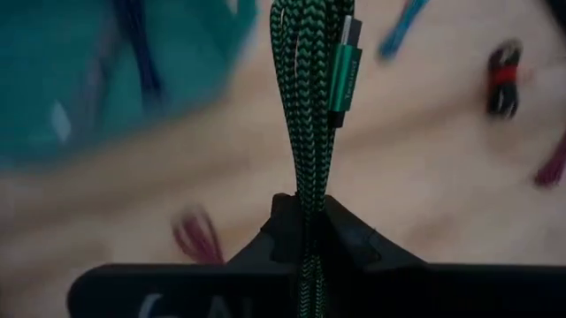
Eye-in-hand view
Q: Estimate the depth separation of the spot at x=157, y=26 relative to the green connector at x=345, y=64. Give it in m. Just the number.
A: 0.25
Q: Estimate the depth separation of the spot at x=481, y=116 relative to the spot at x=67, y=268. Give it in m. Just the number.
A: 0.15
Q: Estimate the depth separation of the spot at x=430, y=139 relative to the spot at x=196, y=136. Give it in m. Just the number.
A: 0.07
Q: depth of the spot at x=210, y=25
Give it in m. Just the number.
A: 0.32
Q: what depth is the spot at x=174, y=200 at
Give it in m. Just the number.
A: 0.30
Q: dist the green connector at x=345, y=64 to the spot at x=196, y=136, in m? Just the number.
A: 0.26
Q: What is the Euclidean distance between the spot at x=430, y=139 and the spot at x=157, y=26, in m? Just the number.
A: 0.37
